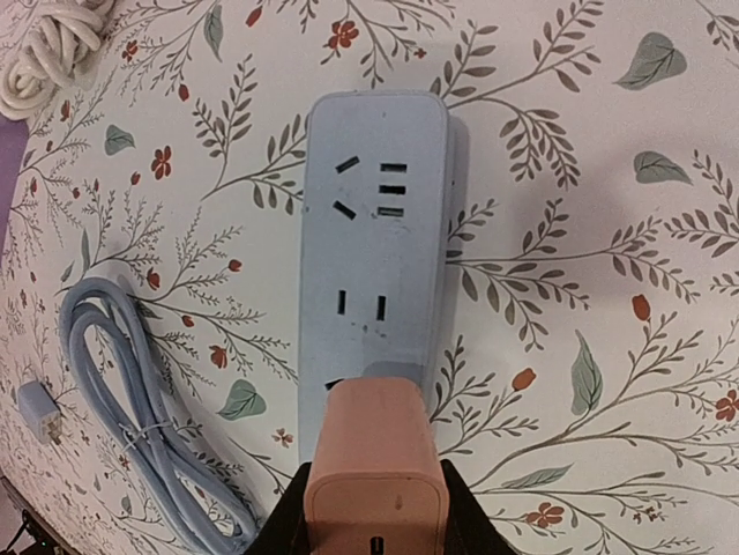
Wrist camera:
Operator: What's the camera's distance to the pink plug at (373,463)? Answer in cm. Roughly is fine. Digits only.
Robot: 7
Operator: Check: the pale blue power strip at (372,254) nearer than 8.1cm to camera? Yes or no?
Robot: No
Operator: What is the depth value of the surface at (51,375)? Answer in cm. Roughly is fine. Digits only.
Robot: 26
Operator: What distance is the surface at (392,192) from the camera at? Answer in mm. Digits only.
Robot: 111
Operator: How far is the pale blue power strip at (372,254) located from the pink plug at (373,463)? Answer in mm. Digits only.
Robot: 63
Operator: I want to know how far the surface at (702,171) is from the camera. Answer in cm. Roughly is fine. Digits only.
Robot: 10
